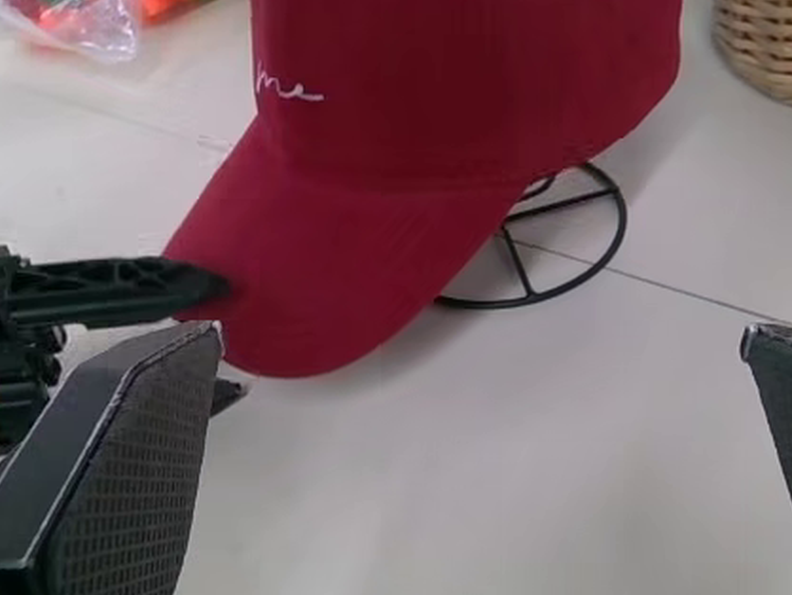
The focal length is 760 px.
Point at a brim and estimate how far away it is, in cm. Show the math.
Pixel: (328, 266)
Edges: (225, 159), (424, 308)
Size in the image = √((424 − 225)² + (308 − 159)²) = 249 px
Real size ≈ 10.5 cm
Distance = focal length × real size / size in the image = 760 × 10.5 / 249 = 32.0 cm
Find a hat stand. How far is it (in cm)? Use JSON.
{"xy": [611, 190], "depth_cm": 39.4}
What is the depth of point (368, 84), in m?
0.269
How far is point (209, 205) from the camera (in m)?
0.319
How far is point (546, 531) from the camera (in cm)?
26.6
